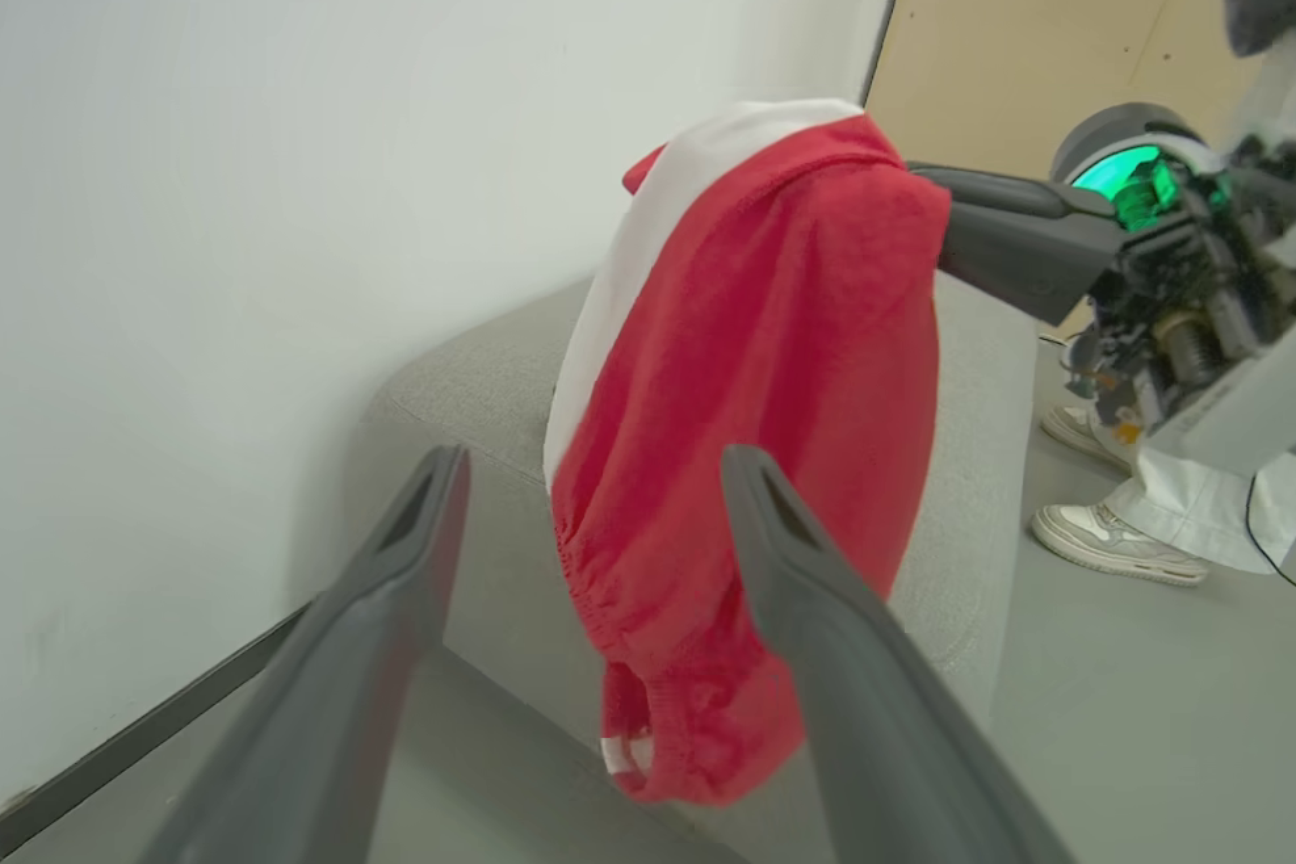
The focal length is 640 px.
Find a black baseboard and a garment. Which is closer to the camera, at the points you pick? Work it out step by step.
Black baseboard: pixel (53, 800), depth ≈ 52.0 cm
Garment: pixel (753, 340), depth ≈ 18.7 cm
Depths: 18.7 < 52.0
Closer to the camera: garment
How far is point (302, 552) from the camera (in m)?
0.679
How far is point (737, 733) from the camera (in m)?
0.228
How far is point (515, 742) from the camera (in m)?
0.580
